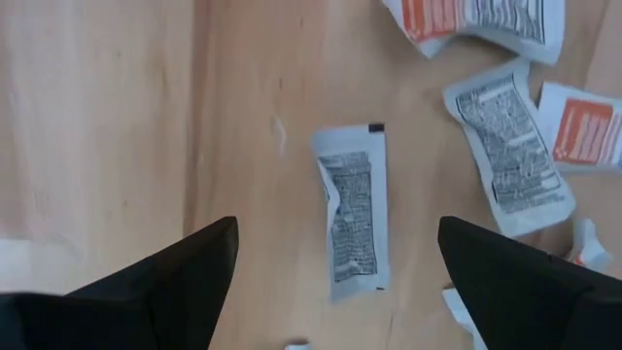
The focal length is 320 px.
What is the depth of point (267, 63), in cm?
11.0
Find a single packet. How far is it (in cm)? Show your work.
Position in the image: (352, 212)
Edges: (347, 127), (366, 292)
Size in the image = √((366 - 347)² + (292 - 127)²) = 166 px
Physical size ≈ 6.6 cm
Depth = focal length · physical size / size in the image = 320 · 6.6 / 166 = 12.7 cm
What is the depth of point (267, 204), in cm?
12.1
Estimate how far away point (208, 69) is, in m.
0.11
